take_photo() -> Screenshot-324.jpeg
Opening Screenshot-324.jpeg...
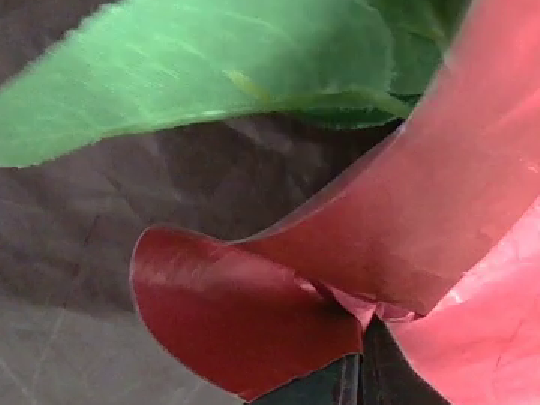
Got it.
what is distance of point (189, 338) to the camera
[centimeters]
Approx. 12.7 cm.
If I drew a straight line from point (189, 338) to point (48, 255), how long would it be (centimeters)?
Approx. 3.5 cm.
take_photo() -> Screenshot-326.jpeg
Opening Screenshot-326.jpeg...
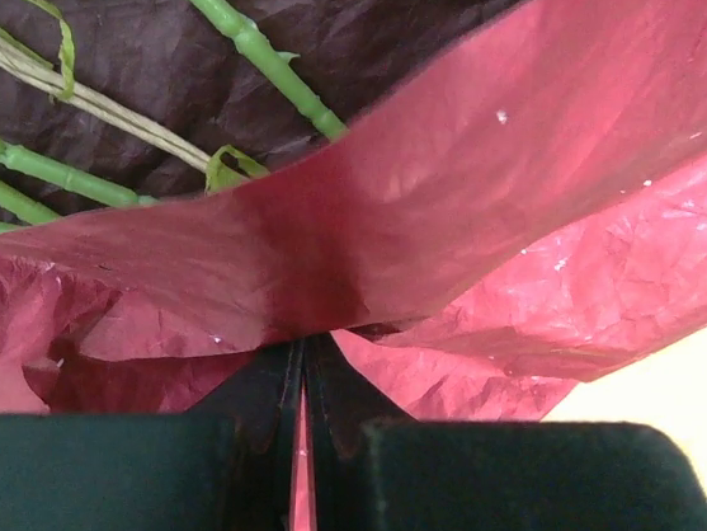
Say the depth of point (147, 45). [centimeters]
Approx. 10.5 cm.
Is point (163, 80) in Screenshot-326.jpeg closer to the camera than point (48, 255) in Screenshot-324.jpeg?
Yep.
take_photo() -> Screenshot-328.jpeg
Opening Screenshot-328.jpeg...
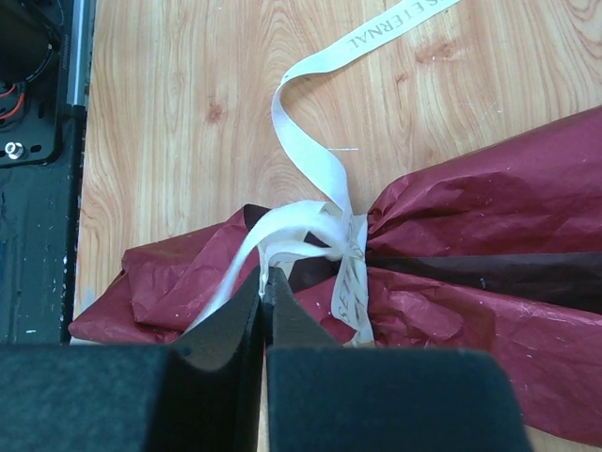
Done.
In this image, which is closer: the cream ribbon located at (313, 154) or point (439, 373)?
Point (439, 373).
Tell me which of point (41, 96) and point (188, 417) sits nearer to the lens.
Point (188, 417).
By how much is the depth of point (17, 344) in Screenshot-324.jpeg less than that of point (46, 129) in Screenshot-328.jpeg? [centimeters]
18.2 cm.
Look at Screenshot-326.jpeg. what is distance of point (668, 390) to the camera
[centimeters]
Approx. 19.8 cm.
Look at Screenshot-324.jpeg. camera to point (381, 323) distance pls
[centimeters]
Approx. 13.1 cm.
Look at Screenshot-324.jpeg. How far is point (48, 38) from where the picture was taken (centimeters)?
Approx. 12.5 cm.
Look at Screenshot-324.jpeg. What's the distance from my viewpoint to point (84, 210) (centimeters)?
Approx. 13.7 cm.
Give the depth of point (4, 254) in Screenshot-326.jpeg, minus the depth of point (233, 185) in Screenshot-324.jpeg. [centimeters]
-4.3 cm.
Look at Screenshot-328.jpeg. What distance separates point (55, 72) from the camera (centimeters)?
Approx. 33.6 cm.
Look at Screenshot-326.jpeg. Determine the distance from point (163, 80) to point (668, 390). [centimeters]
Approx. 19.0 cm.
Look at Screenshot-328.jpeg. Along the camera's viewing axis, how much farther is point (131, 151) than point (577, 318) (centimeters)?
Approx. 15.7 cm.
